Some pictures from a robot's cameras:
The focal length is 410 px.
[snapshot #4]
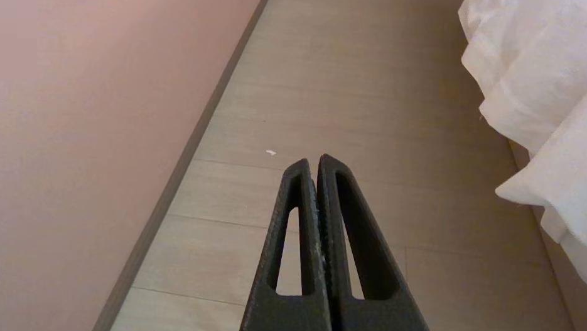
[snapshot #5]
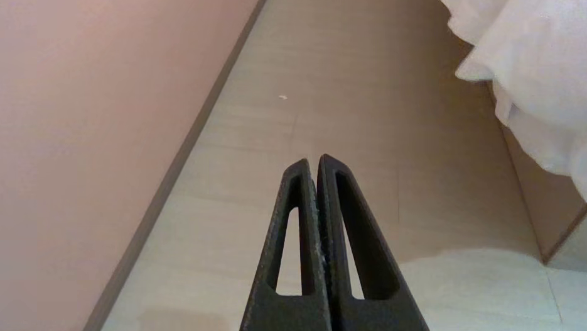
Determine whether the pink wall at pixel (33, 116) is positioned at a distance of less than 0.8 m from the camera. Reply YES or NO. YES.
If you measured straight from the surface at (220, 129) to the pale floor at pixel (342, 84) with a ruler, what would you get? 0.436 m.
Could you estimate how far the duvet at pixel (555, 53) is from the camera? 0.511 m.
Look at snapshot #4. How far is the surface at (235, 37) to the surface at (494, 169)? 0.903 m.
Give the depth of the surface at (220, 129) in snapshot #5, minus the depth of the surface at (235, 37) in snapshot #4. -0.192 m.
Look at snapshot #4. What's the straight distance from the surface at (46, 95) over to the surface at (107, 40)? 0.178 m.
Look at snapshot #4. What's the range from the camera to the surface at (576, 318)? 0.786 m.
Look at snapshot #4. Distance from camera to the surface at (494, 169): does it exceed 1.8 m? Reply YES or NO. NO.
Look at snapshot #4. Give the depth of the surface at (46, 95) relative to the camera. 0.556 m.
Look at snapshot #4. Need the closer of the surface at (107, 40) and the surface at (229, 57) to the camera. The surface at (107, 40).
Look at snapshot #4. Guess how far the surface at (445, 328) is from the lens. 0.782 m.
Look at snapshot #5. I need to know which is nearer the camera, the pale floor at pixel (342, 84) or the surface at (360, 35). The pale floor at pixel (342, 84).
